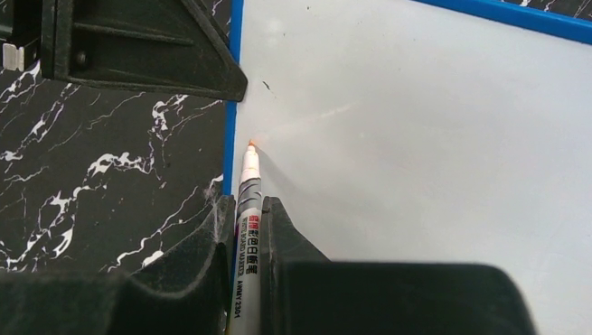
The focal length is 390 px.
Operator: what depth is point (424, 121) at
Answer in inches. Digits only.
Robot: 6.0
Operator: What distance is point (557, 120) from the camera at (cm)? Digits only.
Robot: 13.1
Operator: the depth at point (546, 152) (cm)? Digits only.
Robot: 13.8
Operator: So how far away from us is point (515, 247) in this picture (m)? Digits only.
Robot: 0.161
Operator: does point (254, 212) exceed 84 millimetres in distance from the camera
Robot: yes
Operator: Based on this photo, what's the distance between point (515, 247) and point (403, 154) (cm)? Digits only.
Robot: 5.7
